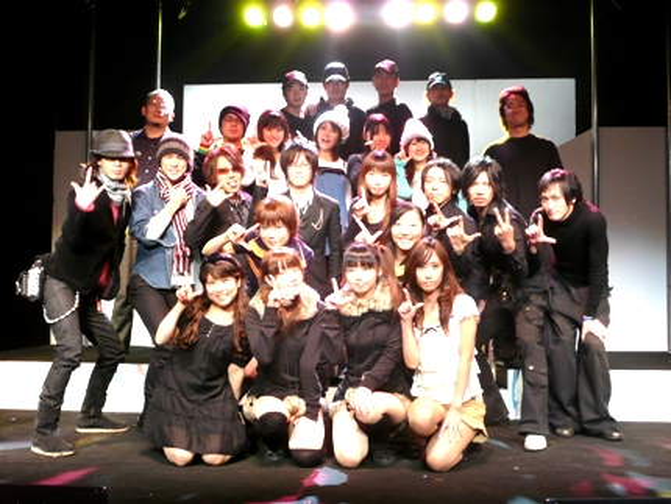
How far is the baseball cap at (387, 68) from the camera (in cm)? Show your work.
Edge pixels: (373, 68), (398, 71)
True span ~ 18.2 cm
Span in the image = sqrt((398 - 373)**2 + (71 - 68)**2) = 25 px
Focal length ~ 930 px
Depth = focal length * true span / span in the image = 930 * 18.2 / 25 = 677.0 cm
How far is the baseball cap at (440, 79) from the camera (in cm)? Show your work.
Edge pixels: (426, 85), (452, 85)
True span ~ 18.7 cm
Span in the image = 452 - 426 = 26 px
Depth = focal length * true span / span in the image = 930 * 18.7 / 26 = 668.9 cm
